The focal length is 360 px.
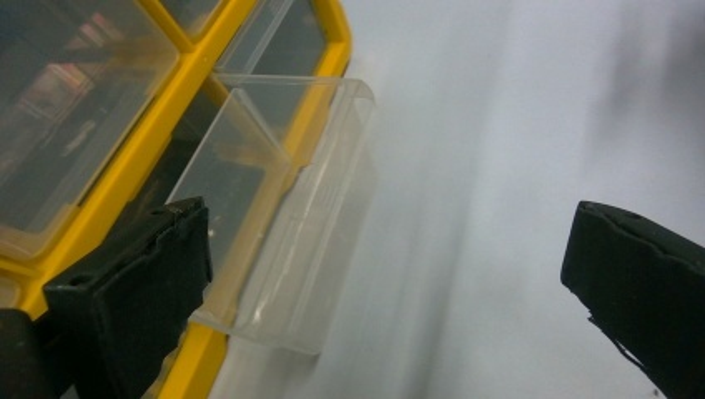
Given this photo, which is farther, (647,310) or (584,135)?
(584,135)

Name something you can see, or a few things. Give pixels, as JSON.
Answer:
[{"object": "drawer", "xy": [285, 225]}]

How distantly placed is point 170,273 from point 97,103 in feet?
0.378

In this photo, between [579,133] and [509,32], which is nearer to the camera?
[579,133]

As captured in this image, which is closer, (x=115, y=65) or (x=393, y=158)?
(x=115, y=65)

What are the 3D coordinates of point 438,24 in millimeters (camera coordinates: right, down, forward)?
(78, -156, 318)

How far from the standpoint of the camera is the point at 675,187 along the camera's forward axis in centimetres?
20.0

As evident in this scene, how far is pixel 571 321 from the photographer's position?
0.183m

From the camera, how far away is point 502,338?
18.8 centimetres

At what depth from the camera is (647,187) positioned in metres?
0.204

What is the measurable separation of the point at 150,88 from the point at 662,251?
19.3cm

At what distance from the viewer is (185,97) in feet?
0.588

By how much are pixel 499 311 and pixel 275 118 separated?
18.2cm

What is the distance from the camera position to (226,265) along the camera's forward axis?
224 mm

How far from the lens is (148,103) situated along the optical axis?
6.61 inches

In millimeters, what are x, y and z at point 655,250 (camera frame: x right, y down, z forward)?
(56, 9, 66)

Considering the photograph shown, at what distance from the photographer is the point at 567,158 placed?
225 millimetres

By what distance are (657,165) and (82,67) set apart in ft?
0.968
